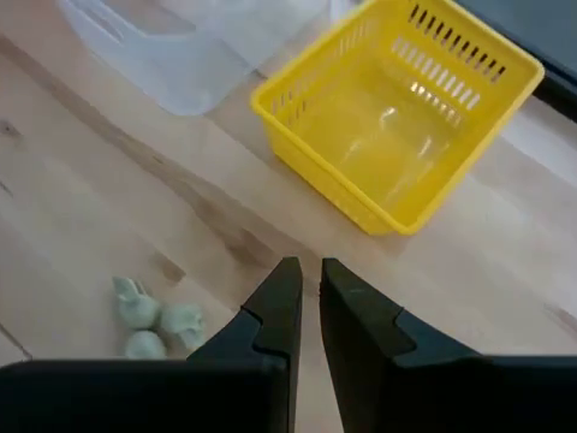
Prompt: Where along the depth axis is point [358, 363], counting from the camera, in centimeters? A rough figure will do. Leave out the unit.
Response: 7

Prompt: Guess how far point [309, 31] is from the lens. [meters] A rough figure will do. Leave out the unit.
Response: 0.30

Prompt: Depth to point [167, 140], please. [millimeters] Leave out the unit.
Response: 260

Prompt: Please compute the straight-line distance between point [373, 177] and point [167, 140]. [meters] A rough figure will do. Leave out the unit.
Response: 0.14

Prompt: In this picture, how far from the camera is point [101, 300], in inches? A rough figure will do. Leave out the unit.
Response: 9

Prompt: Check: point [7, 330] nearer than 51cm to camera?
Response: Yes.

